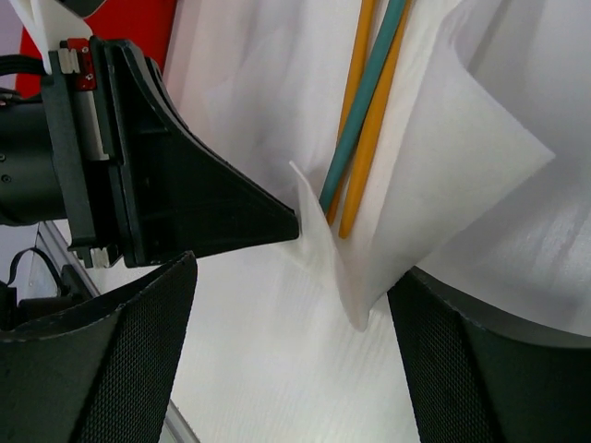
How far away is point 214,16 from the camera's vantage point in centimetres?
29.6

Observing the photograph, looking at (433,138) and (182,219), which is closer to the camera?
(433,138)

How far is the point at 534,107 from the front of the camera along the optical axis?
0.441 ft

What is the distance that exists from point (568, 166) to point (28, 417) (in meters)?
0.165

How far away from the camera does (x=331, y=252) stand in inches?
7.55

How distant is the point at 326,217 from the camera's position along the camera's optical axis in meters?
0.196

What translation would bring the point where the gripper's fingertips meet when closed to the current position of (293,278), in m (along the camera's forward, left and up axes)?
(0.065, -0.001, -0.016)

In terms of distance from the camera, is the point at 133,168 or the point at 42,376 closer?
the point at 42,376

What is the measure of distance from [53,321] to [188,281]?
0.202 ft

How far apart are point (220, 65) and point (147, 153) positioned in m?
0.151

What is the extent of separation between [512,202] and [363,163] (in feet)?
0.226

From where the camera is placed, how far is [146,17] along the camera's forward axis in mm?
322

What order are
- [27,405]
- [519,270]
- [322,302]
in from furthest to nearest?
[322,302]
[519,270]
[27,405]

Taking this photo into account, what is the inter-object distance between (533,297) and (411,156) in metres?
0.073

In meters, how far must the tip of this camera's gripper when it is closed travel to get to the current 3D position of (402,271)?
0.045

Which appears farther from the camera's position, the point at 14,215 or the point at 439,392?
the point at 14,215

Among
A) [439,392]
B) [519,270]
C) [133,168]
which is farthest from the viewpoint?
[133,168]

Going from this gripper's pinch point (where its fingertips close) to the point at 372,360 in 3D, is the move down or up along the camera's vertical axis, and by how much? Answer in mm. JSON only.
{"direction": "down", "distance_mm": 50}

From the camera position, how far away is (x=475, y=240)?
0.146m

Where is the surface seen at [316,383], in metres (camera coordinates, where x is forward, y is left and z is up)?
(0.197, -0.011, -0.089)

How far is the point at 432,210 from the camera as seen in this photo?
0.491 feet

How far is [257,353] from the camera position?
23.2 centimetres

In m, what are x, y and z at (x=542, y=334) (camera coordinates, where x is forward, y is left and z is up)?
(0.075, -0.051, -0.024)

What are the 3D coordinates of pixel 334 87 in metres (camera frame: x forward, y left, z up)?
(0.202, -0.021, 0.075)

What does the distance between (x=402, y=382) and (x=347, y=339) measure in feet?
0.110

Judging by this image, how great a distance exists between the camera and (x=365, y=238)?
182 millimetres

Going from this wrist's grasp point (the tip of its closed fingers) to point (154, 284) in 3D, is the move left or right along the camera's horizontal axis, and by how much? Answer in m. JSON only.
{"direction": "left", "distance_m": 0.040}
